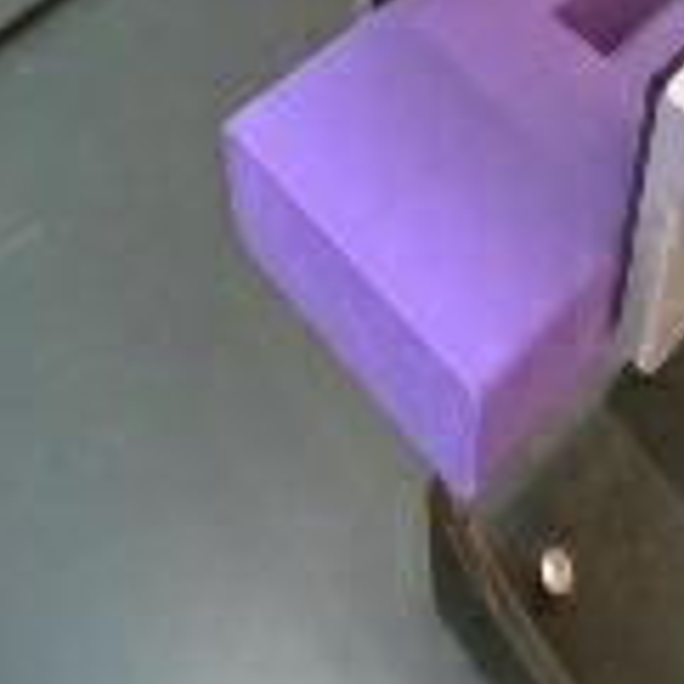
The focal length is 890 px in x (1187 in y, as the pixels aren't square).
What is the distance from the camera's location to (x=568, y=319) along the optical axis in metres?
0.122

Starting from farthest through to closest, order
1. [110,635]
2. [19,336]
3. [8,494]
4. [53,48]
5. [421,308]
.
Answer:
[53,48], [19,336], [8,494], [110,635], [421,308]

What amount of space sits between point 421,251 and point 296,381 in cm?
19.2

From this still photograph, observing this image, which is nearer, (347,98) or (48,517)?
(347,98)

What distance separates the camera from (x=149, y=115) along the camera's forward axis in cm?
36.4

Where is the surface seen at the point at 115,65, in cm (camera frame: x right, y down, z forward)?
(-9.0, -8.4, 37.6)

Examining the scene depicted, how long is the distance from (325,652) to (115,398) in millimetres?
101

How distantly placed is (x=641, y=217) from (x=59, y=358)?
25.3 cm

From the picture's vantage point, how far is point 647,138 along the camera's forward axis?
0.365 ft

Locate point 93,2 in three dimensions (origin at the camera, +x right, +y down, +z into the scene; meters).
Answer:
(-0.103, -0.107, 0.389)

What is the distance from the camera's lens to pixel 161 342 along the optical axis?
12.84 inches

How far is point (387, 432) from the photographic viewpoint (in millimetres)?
303

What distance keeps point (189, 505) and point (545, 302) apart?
204 mm

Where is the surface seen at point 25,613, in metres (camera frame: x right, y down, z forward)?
(-0.099, 0.065, 0.296)

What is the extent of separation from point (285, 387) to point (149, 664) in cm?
8.0

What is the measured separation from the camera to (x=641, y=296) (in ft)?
0.405

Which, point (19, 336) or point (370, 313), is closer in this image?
point (370, 313)

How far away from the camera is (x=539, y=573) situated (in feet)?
0.885

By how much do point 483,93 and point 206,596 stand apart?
187mm

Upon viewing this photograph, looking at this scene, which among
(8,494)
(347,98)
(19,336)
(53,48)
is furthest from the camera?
(53,48)

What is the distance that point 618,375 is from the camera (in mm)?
285

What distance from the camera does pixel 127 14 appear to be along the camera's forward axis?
38.5 cm

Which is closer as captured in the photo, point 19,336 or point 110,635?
point 110,635
